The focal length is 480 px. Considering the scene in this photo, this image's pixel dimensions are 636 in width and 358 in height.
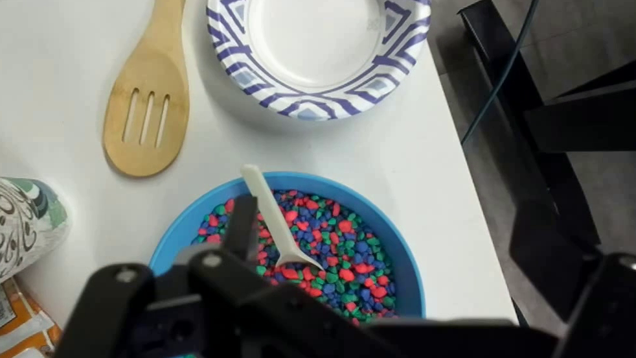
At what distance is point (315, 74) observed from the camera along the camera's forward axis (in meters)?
0.350

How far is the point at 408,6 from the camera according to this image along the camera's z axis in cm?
32.6

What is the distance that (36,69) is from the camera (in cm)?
34.6

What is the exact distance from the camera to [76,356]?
0.083m

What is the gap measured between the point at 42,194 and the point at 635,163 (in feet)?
4.438

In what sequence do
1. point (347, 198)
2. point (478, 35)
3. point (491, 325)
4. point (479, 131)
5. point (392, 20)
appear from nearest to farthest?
1. point (491, 325)
2. point (347, 198)
3. point (392, 20)
4. point (478, 35)
5. point (479, 131)

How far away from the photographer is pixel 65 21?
34.6cm

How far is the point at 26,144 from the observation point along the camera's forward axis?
0.348m

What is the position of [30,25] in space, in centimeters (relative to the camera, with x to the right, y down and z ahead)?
(-21.6, -11.5, 34.5)

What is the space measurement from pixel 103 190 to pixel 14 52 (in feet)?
0.405

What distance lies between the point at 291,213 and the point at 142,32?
17.7 centimetres

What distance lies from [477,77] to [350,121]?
3.155 feet

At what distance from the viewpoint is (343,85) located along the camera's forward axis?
0.345 metres

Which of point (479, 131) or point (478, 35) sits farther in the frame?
point (479, 131)

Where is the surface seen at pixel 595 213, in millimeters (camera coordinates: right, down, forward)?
(701, 87, 1242)

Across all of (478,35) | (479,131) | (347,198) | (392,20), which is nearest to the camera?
(347,198)

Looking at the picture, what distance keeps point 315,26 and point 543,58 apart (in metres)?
1.061

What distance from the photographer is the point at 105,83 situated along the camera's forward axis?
0.348 meters

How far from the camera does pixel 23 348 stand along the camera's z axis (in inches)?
12.41

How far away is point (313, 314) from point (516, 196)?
1245 mm

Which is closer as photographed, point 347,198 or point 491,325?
point 491,325

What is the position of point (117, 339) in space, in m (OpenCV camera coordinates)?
(-0.037, 0.030, 0.087)

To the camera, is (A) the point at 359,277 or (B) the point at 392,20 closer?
(A) the point at 359,277
